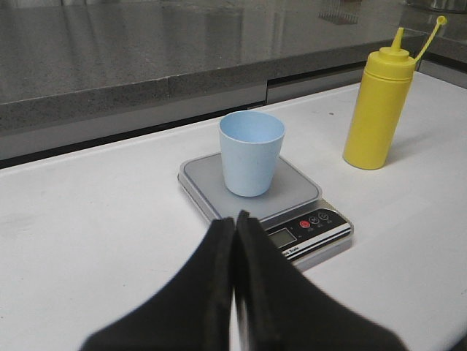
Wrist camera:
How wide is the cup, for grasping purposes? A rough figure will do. 6 cm
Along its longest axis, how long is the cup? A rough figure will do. 10 cm
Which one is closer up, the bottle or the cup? the cup
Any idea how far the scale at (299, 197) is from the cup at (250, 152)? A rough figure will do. 10 cm
